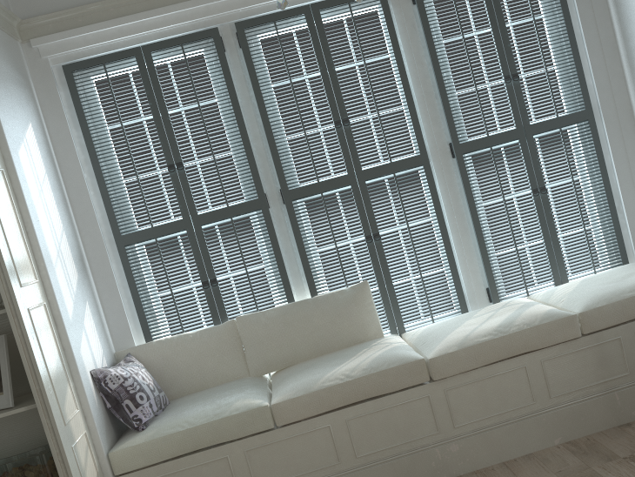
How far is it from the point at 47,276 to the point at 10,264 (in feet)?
1.17

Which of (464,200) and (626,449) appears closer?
(626,449)

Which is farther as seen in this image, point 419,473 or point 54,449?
point 419,473

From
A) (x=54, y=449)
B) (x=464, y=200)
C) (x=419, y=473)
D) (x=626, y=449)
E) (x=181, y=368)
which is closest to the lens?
(x=54, y=449)

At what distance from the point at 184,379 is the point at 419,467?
1.37 meters

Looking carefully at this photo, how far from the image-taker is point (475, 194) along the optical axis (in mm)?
4443

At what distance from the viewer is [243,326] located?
4301 millimetres

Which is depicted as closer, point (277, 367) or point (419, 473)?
point (419, 473)

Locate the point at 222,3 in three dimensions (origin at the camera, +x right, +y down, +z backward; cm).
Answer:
(-52, -129, -433)

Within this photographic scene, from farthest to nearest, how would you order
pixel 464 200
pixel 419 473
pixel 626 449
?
1. pixel 464 200
2. pixel 419 473
3. pixel 626 449

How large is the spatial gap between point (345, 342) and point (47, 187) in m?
1.75

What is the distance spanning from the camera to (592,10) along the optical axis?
448 centimetres

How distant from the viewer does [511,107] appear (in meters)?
4.44

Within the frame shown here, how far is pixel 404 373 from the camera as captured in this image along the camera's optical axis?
369 centimetres

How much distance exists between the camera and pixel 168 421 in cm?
375

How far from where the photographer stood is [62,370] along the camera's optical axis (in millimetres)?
3452

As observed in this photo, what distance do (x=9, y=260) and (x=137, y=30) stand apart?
168cm

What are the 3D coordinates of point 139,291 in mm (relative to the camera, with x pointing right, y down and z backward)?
(-987, 294, -4340)

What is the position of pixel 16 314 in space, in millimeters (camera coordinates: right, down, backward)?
(-1204, 307, -3153)

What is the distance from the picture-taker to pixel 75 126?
4338mm

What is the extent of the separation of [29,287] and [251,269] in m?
1.43

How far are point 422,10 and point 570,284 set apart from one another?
1.76m

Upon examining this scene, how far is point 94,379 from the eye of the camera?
148 inches
